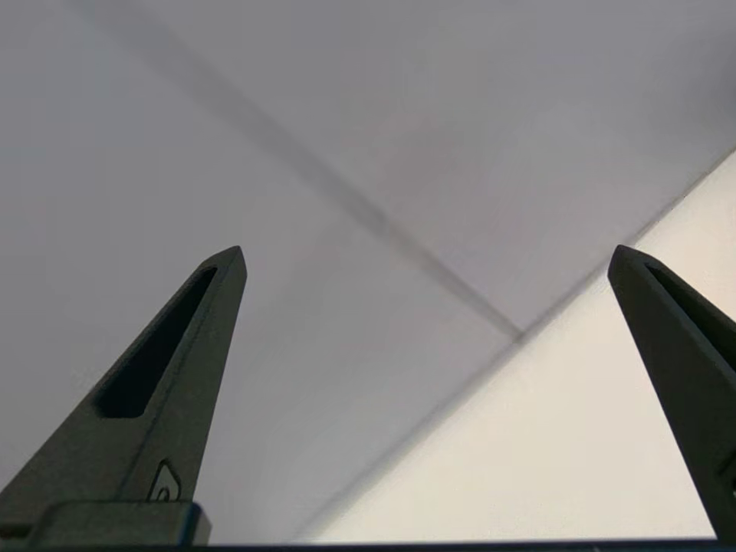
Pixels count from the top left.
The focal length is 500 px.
I need the actual distance from pixel (233, 44) to pixel (320, 460), not the on-screen one. Roughly is fine. 40 centimetres
Could you estimate how much farther pixel (662, 93) is from the camera than pixel (148, 205)? Roughly is fine. 7 centimetres
I need to know: is pixel (50, 496) over 3 centimetres from the camera? Answer yes or no. yes
I need to know: is pixel (320, 460) over 70 centimetres from the camera? Answer yes or no. no
Would you say pixel (233, 44) is behind pixel (573, 120), depth-wise, from the camera's view? Answer yes or no. no
Compute the norm of the vector from pixel (573, 120) to pixel (54, 371). Roughly is fine. 45 centimetres
